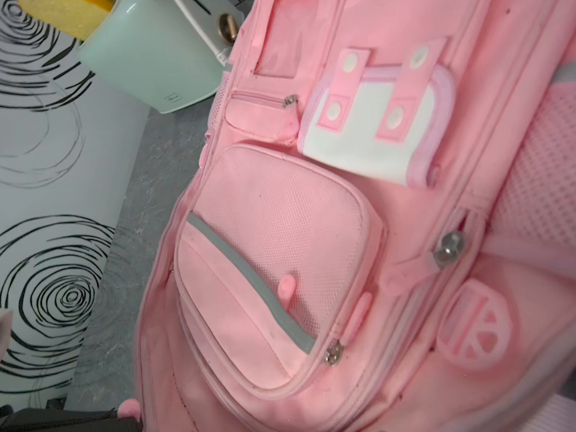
- shift to point the fingers at the pink strap @ (572, 430): Right 15cm; down 7cm.
- forward reach from the jaw tips to the pink strap @ (572, 430): 3cm.
